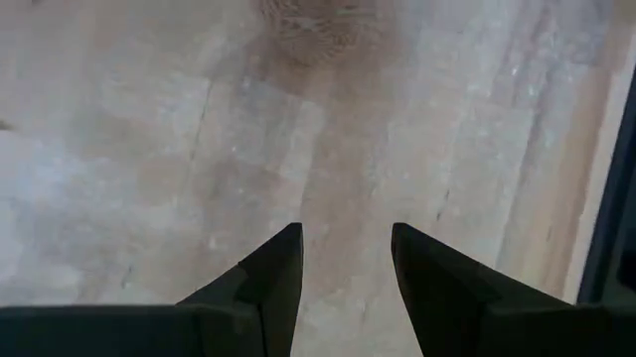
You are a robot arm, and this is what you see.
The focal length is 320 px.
- Less than 50 cm from the camera: is that where the spot at (338, 183) is? Answer yes or no.
- Yes
- How far off is the spot at (440, 193) from the spot at (338, 183)?
- 6.5 cm
- What's the depth to the spot at (4, 130)?
- 21.6 cm
- Give me the range from the camera to the spot at (440, 193).
- 20.3 cm
